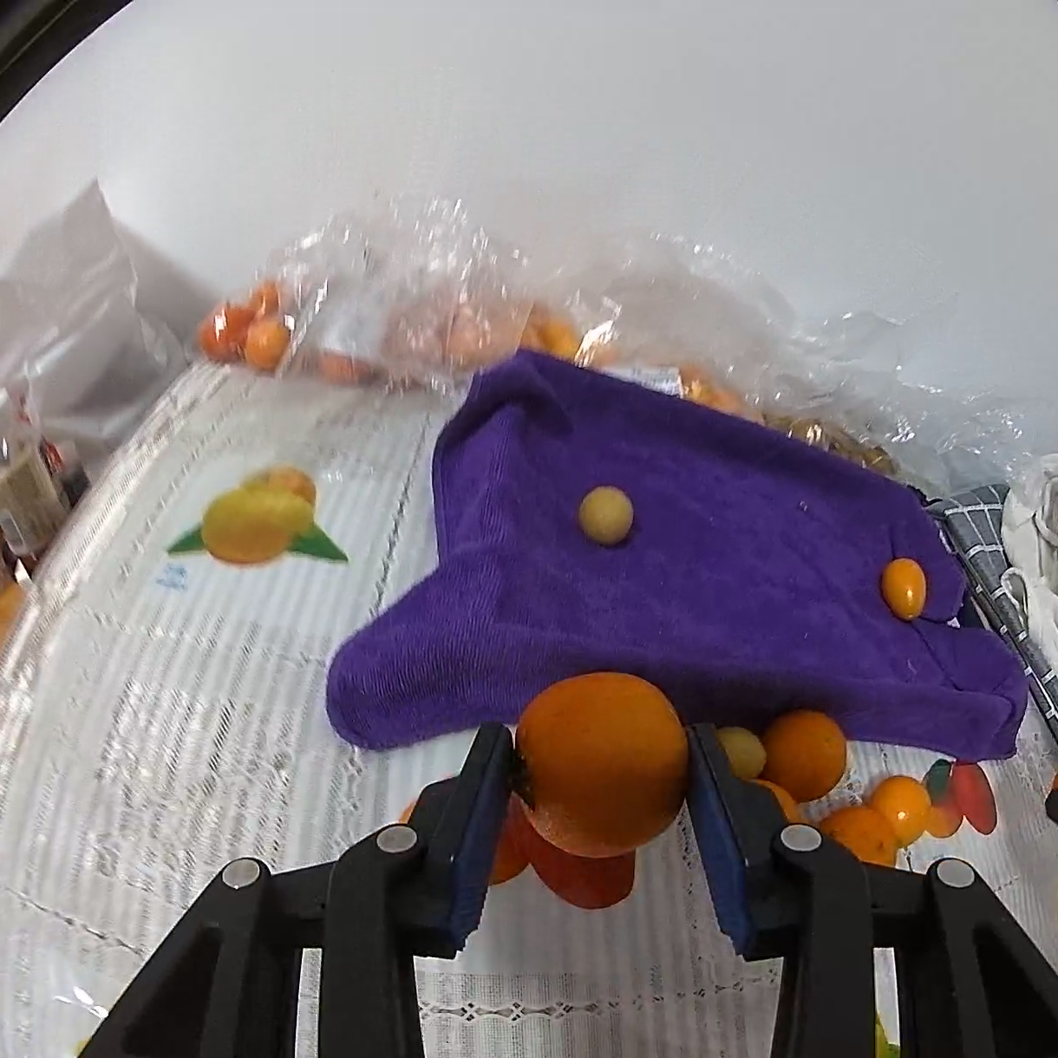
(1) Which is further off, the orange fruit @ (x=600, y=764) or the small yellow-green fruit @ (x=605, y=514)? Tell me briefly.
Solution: Farther: the small yellow-green fruit
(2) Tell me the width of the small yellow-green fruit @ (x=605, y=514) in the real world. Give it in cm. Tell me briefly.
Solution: 2.6 cm or so.
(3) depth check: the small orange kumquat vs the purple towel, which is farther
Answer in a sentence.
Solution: It's the small orange kumquat.
